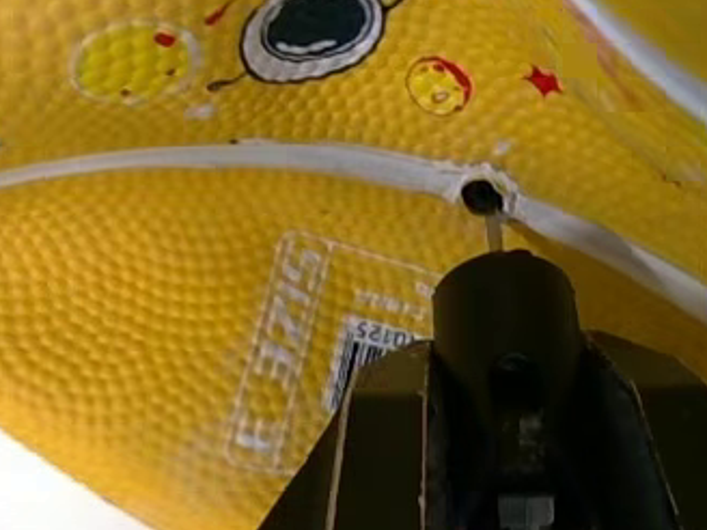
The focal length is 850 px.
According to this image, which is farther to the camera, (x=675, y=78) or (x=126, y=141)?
(x=126, y=141)

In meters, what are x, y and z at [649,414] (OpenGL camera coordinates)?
(0.027, -0.013, -0.073)

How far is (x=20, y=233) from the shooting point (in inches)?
4.58

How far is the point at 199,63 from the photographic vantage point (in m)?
0.104

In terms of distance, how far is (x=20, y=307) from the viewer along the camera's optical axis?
0.383ft

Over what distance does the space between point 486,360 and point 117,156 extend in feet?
0.188

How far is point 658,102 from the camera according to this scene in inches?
3.10

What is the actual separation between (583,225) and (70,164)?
67 mm

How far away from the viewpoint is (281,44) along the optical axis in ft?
0.343

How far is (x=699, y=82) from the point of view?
6.7 centimetres

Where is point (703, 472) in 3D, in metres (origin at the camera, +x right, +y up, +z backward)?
(0.029, -0.017, -0.066)

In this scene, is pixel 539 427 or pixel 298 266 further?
pixel 298 266

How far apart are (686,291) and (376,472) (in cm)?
5.3

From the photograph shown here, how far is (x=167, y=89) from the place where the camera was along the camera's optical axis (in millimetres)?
106

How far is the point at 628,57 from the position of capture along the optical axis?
7.4 cm

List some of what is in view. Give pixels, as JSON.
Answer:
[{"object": "thin silver needle", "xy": [494, 238]}]

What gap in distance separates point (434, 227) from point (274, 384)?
0.101 feet
